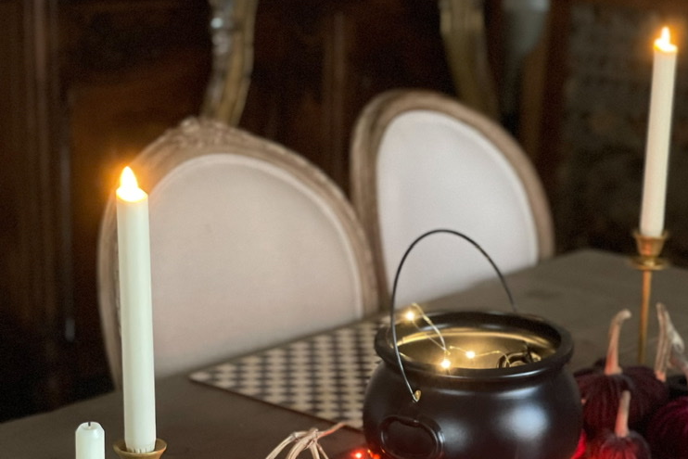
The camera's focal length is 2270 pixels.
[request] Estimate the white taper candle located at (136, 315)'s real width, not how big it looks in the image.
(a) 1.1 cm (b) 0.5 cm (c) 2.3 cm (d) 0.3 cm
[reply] c
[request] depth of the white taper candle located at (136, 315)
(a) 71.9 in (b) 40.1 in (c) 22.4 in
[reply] a
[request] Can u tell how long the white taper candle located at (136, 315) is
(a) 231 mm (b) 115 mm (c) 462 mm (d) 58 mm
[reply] a
